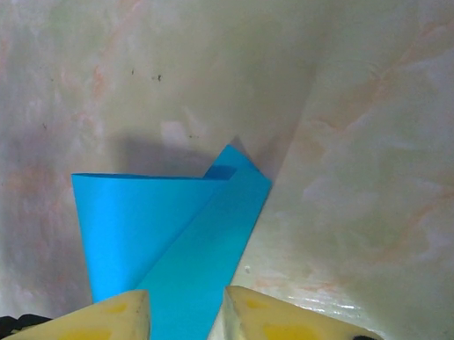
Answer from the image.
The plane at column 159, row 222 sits 34 mm from the gripper's fingertips.
